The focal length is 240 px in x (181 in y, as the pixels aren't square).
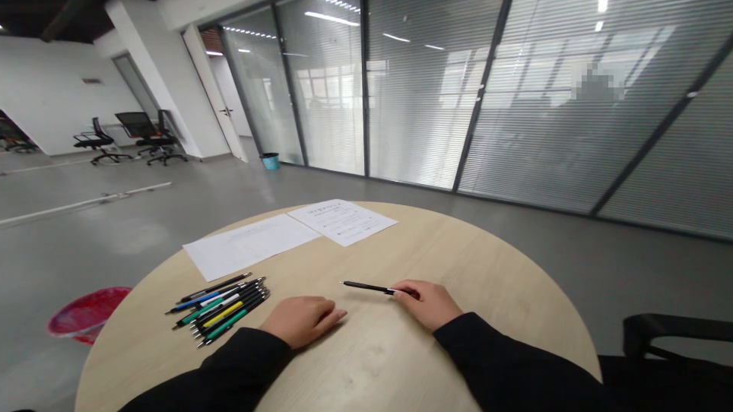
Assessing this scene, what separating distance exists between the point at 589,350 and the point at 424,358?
0.246 meters

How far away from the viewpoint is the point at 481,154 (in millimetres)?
2915

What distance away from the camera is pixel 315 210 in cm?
81.5

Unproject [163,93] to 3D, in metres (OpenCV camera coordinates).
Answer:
(-3.478, -2.532, 4.267)

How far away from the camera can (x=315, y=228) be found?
2.290 feet

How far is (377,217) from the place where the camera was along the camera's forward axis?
76.5 centimetres

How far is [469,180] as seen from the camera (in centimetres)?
266.6

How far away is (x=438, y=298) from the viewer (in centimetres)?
36.4

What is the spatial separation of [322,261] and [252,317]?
20.5 cm

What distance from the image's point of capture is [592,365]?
326 millimetres

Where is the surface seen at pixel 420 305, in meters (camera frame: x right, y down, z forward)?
(0.084, 0.206, 0.362)

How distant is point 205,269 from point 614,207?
280.9cm

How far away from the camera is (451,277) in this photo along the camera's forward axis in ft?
1.625

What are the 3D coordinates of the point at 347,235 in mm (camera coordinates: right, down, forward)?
(-52, 109, 663)

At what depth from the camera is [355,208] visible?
0.839m
